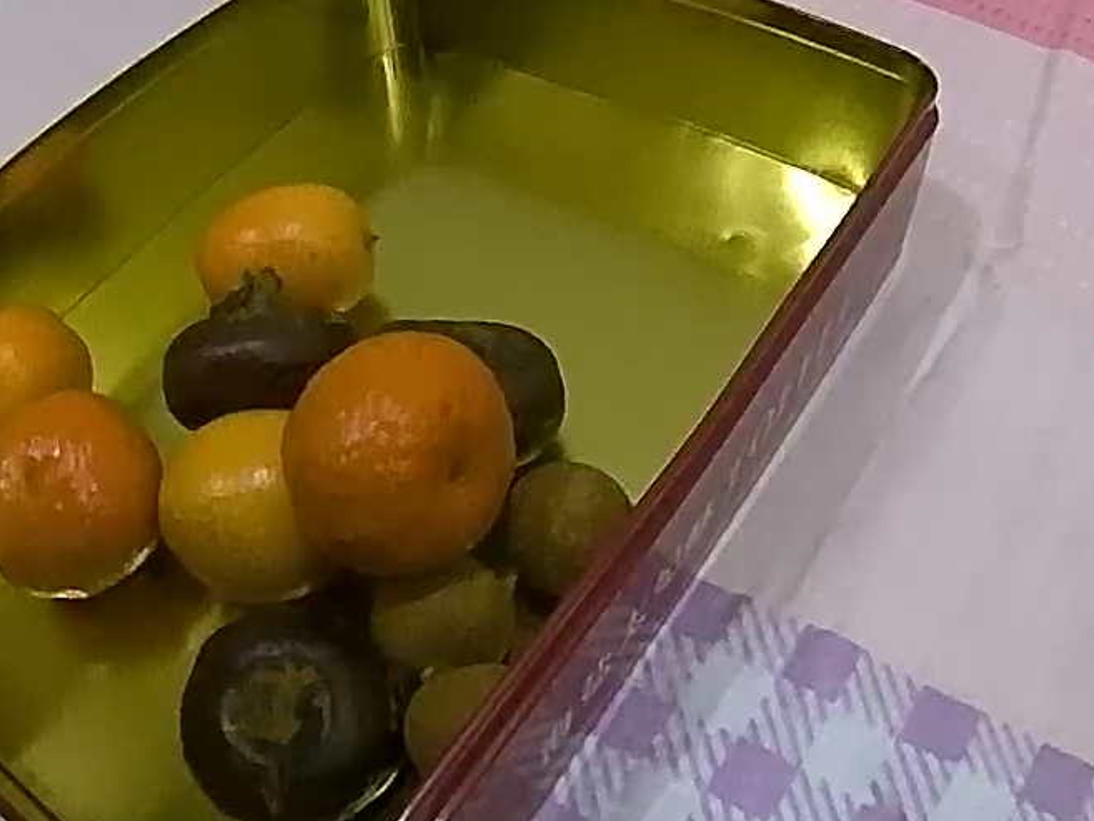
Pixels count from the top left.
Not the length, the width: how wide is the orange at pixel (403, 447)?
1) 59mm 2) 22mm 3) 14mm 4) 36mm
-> 4) 36mm
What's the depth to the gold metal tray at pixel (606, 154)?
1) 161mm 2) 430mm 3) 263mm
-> 3) 263mm
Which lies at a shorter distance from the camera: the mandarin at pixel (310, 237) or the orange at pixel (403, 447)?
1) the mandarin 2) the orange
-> 2) the orange
